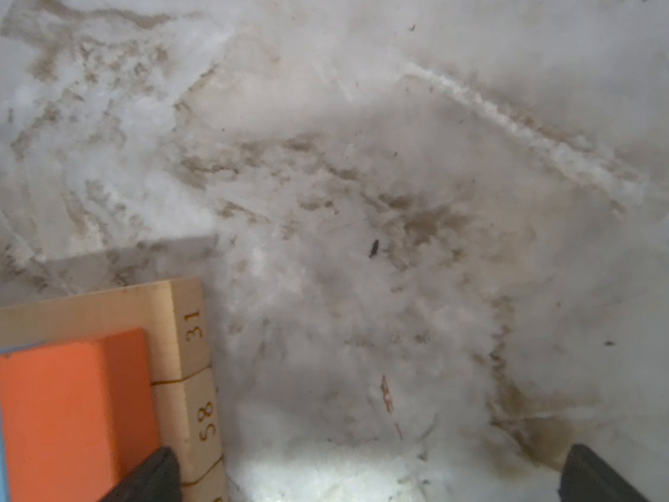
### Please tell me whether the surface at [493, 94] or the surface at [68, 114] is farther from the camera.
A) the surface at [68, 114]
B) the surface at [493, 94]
A) the surface at [68, 114]

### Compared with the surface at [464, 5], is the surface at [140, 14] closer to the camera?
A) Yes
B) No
B) No

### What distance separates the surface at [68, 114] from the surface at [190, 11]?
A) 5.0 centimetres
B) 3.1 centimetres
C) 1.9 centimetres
A) 5.0 centimetres

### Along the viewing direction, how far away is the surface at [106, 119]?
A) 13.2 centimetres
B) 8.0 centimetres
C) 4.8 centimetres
A) 13.2 centimetres

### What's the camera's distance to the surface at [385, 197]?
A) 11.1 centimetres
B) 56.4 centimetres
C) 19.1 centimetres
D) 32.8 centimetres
A) 11.1 centimetres

